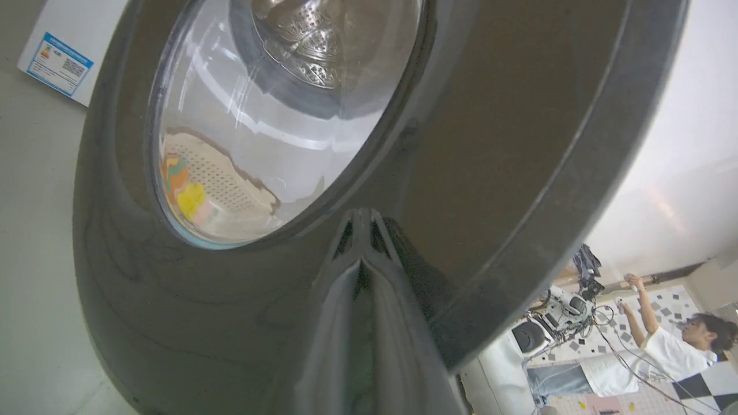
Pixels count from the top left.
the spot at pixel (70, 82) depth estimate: 48.8 cm
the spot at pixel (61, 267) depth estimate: 41.7 cm
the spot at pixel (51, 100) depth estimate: 46.0 cm
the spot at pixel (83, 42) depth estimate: 43.7 cm
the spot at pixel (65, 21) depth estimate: 40.9 cm
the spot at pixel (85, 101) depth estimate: 50.1 cm
